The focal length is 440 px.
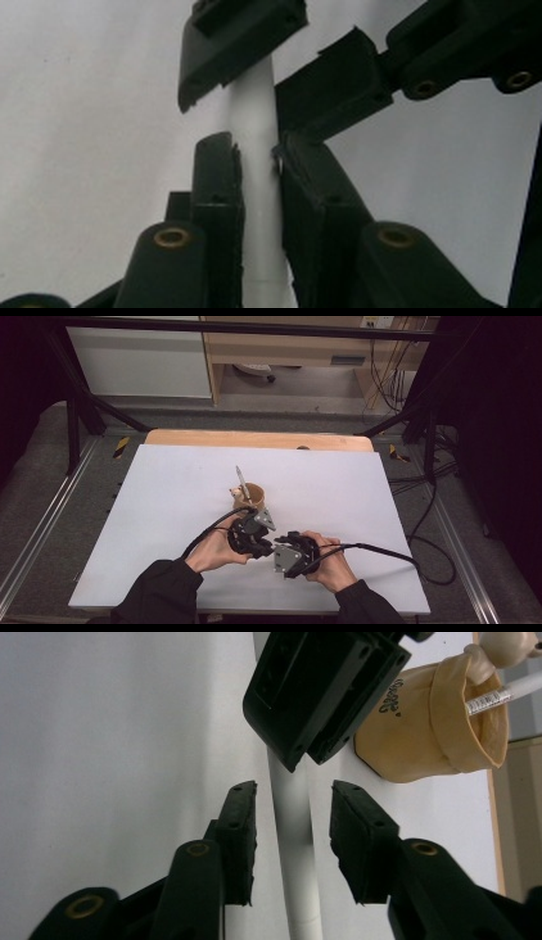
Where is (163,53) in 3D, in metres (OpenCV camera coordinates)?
(-0.046, -0.042, 0.178)

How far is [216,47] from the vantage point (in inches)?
3.32

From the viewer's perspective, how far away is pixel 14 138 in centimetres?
15.7

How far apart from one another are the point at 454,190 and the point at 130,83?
0.461 ft

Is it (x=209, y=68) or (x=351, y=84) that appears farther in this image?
(x=351, y=84)

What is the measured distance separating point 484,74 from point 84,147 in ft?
0.444

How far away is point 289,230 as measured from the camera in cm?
8.5

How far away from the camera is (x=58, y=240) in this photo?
153 millimetres

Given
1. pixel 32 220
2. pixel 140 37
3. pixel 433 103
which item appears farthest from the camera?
pixel 433 103

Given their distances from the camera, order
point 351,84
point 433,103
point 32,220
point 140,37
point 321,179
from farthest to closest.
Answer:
1. point 433,103
2. point 140,37
3. point 32,220
4. point 351,84
5. point 321,179

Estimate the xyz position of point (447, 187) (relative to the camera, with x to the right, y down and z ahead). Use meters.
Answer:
(0.071, 0.013, 0.190)

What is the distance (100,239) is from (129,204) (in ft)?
0.053

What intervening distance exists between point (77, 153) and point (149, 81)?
1.61 inches

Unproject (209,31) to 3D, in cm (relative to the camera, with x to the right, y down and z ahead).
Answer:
(-1.3, -2.5, 8.6)

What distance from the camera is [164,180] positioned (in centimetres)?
16.6

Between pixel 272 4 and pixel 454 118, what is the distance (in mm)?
145

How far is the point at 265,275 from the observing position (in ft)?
0.269

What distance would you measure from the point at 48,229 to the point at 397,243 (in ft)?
0.435

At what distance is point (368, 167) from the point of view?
0.185 m

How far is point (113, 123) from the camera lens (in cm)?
16.7

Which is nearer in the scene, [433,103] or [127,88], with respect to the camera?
[127,88]

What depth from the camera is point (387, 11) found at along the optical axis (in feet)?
0.670
